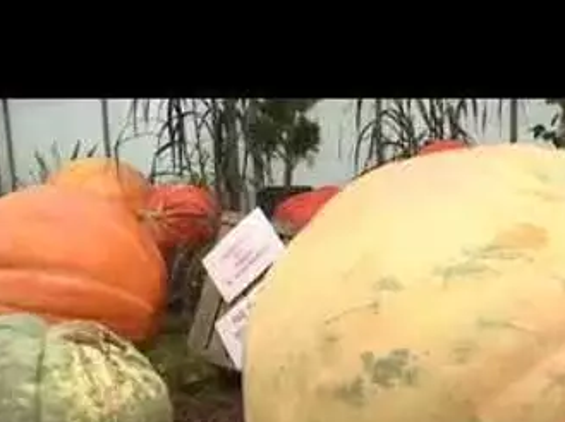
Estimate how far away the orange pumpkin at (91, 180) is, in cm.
190.6
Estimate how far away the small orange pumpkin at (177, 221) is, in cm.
179.3
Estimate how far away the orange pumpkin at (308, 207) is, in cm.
171.8
